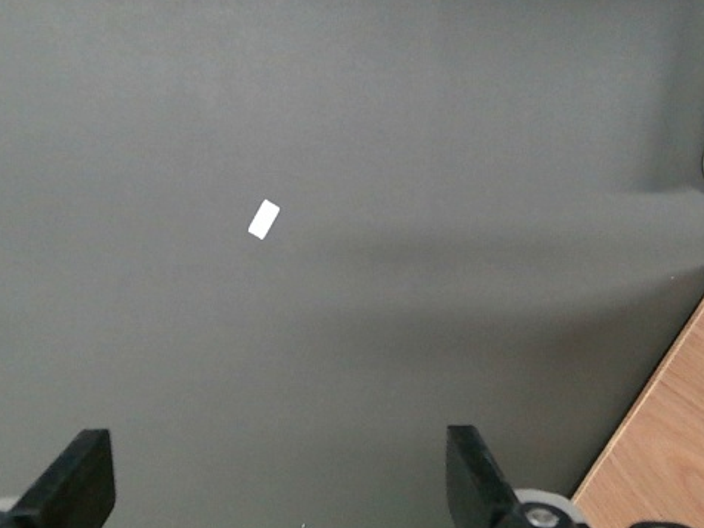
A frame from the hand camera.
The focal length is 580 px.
Checking: how far is the surface at (533, 388) from the surface at (633, 3)?
About 0.391 m apart.
The surface at (633, 3) vs the surface at (533, 388), which is nearer the lens?
The surface at (633, 3) is nearer.
What's the as-the-crow-flies distance from the surface at (684, 110) to the surface at (539, 298)?
Best guess: 0.221 m.
What distance separates the surface at (176, 289) from the surface at (475, 148)?
The distance is about 0.328 m.
If I'm looking through this camera, how far away is the surface at (539, 298)?
Its depth is about 0.604 m.
What's the distance to the surface at (176, 289) from the camera position?
Close to 0.578 m.
